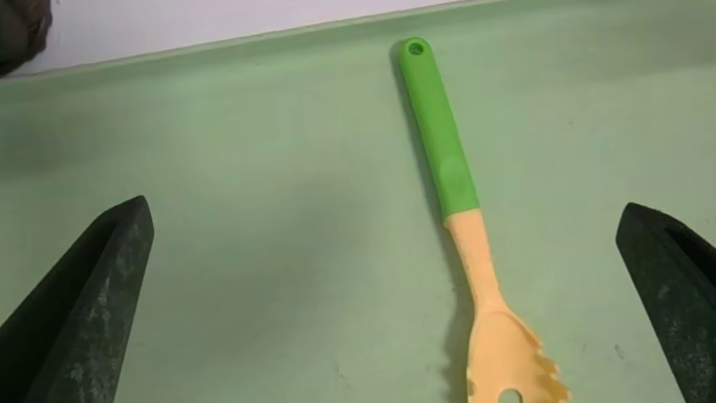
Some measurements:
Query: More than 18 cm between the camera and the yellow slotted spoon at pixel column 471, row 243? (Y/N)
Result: Y
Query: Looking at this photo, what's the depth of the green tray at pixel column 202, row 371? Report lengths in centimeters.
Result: 24.1 cm
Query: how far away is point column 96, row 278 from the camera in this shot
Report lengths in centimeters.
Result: 9.2 cm
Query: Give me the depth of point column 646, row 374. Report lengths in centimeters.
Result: 24.8 cm
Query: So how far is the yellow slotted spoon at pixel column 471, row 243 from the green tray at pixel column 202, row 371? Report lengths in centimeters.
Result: 11.6 cm
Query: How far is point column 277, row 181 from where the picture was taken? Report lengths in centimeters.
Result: 26.1 cm
